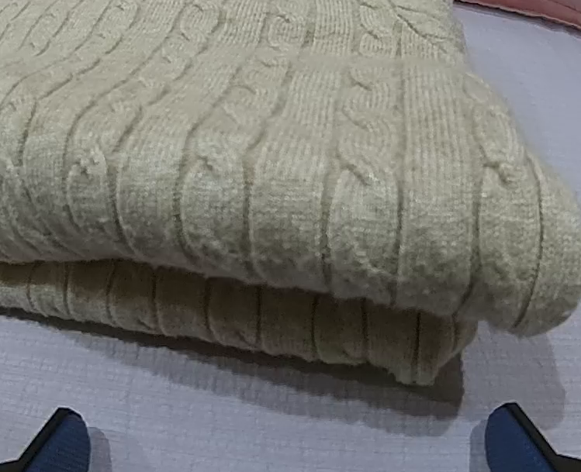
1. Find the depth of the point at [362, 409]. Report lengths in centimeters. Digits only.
13.1
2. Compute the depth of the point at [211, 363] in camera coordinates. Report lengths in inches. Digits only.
5.4
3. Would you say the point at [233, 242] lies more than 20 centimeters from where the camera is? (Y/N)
N
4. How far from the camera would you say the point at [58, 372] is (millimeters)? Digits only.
134
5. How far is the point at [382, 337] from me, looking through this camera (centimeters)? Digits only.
12.0
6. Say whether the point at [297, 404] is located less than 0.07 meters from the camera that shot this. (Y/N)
N
